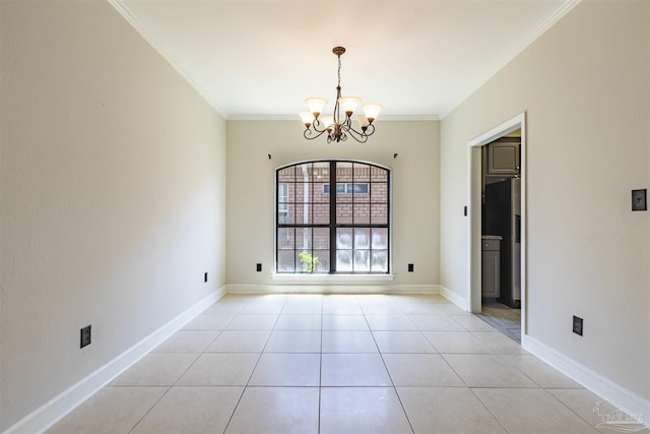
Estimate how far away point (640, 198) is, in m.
1.637
